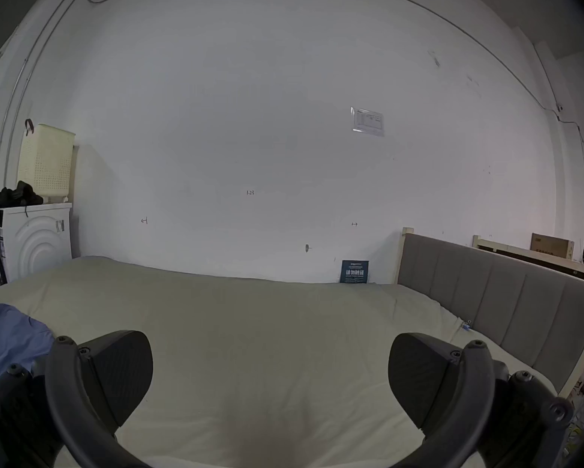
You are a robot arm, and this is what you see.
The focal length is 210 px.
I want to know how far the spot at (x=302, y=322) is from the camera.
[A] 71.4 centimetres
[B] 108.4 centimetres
[A] 71.4 centimetres
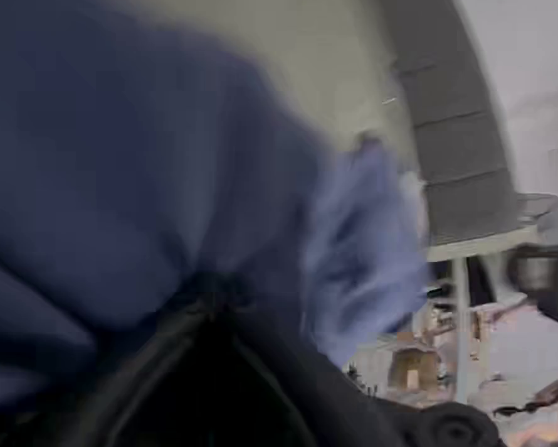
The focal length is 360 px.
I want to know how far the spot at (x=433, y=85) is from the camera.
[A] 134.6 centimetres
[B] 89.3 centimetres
[B] 89.3 centimetres
